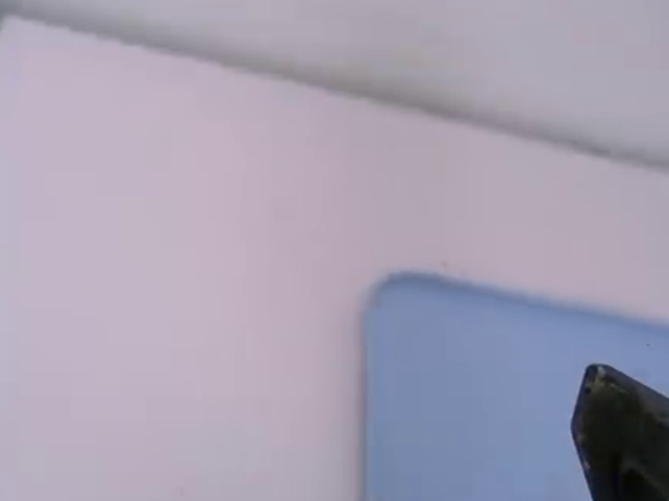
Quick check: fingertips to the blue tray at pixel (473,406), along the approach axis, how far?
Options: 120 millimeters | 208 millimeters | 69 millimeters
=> 208 millimeters
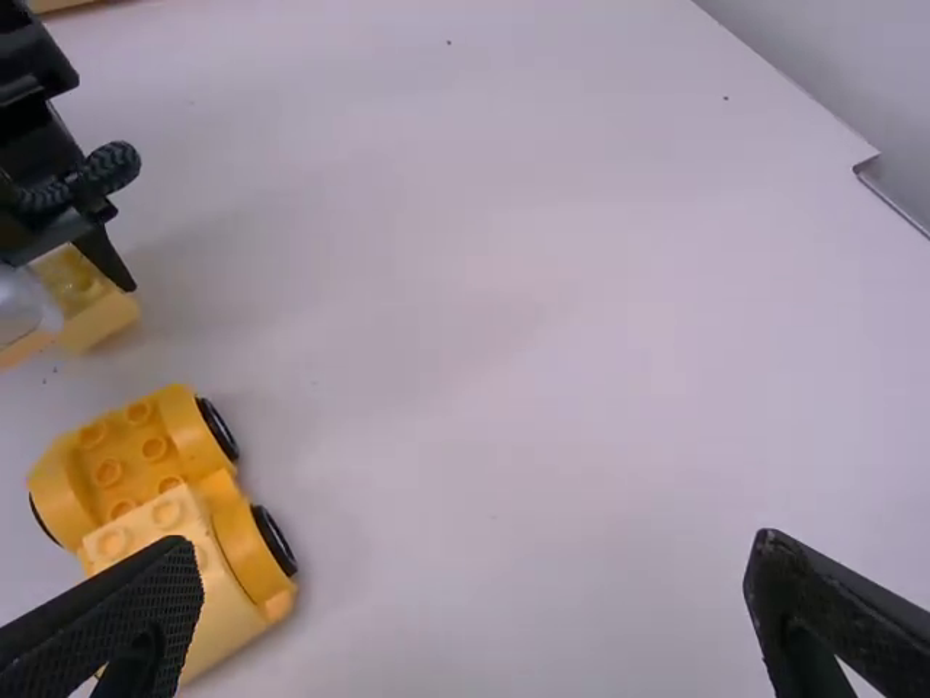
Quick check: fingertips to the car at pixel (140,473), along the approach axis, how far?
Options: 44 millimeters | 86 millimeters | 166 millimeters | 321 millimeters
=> 86 millimeters
